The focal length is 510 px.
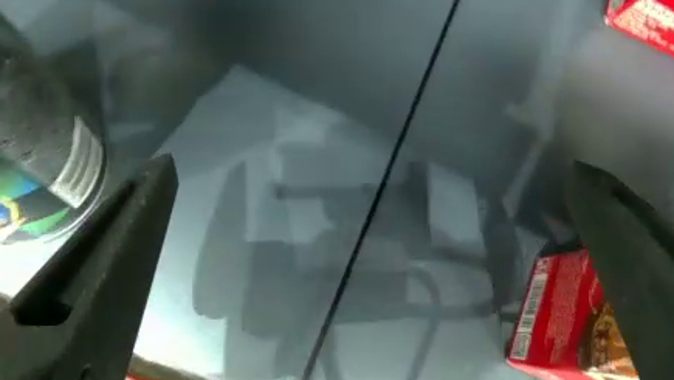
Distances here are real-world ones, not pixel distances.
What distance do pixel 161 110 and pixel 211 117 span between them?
22 mm

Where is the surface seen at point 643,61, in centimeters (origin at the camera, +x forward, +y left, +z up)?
(28.7, -17.5, 7.4)

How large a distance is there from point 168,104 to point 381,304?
132 mm

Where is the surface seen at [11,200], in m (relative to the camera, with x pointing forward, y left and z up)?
(0.164, 0.106, -0.004)

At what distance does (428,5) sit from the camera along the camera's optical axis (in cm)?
27.8

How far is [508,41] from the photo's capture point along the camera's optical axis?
0.281m

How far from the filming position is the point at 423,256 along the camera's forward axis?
0.237m

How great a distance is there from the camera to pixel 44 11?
228 millimetres

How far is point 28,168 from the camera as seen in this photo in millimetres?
158

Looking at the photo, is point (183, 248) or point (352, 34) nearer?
point (183, 248)

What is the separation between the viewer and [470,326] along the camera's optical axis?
0.231 metres

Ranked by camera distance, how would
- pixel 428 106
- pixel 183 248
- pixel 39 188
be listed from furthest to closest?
pixel 428 106 → pixel 183 248 → pixel 39 188

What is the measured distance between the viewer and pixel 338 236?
0.755ft

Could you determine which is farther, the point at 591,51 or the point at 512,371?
the point at 591,51

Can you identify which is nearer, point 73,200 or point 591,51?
point 73,200

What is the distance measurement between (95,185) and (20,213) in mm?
35

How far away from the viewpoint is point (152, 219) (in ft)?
0.352

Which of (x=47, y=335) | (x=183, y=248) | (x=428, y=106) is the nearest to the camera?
(x=47, y=335)

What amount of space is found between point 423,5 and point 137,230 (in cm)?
22.8

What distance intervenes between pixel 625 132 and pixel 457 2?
11.8 cm

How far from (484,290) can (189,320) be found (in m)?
0.133

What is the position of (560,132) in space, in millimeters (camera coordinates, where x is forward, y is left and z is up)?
(273, -121, 31)

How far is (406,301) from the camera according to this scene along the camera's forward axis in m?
0.228
